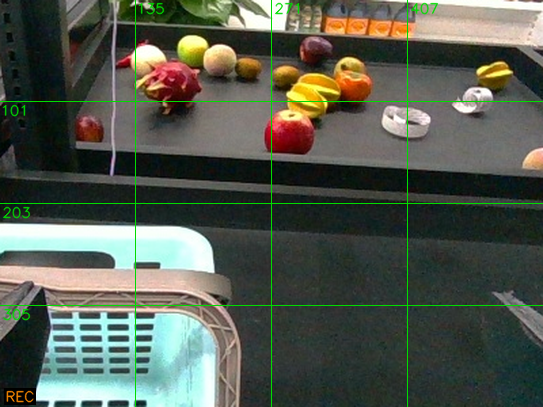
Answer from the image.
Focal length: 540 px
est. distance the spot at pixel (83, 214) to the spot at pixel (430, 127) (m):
0.8
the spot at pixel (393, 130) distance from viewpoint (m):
1.2
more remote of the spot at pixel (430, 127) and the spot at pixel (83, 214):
spot at pixel (430, 127)
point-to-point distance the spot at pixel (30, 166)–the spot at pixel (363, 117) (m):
0.8
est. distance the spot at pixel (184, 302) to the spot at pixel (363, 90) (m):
1.1
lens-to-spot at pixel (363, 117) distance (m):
1.3
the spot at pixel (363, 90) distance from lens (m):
1.3
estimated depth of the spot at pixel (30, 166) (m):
0.8
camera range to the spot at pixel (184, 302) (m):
0.3
